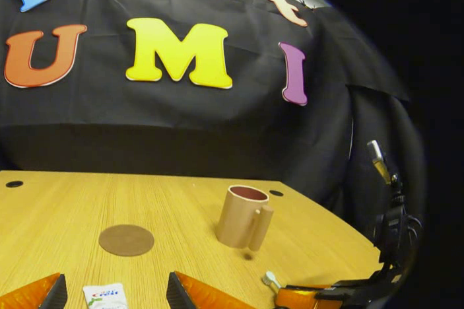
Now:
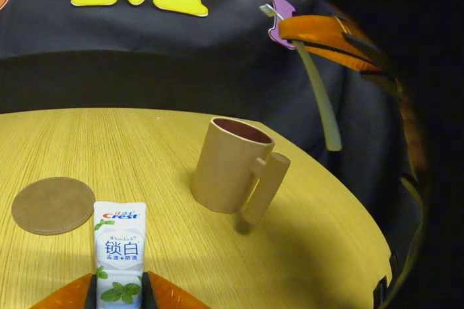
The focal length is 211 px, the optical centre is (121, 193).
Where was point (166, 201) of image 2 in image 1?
[201, 242]
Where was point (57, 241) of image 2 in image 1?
[132, 261]
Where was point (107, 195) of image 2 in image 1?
[162, 237]
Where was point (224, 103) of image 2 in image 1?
[246, 168]
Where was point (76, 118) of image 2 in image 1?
[131, 182]
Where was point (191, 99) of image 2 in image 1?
[219, 167]
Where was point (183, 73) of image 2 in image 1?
[213, 146]
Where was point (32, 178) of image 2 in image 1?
[109, 223]
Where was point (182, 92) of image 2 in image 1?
[213, 161]
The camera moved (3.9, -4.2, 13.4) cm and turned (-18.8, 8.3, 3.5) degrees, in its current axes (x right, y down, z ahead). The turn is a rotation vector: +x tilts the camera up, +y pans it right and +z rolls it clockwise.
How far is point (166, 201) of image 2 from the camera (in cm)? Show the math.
In image 1: (201, 242)
Lens distortion: too large to triangulate
Depth ~ 26.2 cm
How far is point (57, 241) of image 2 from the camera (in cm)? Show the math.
In image 1: (132, 261)
Lens distortion: too large to triangulate
Depth ~ 20.1 cm
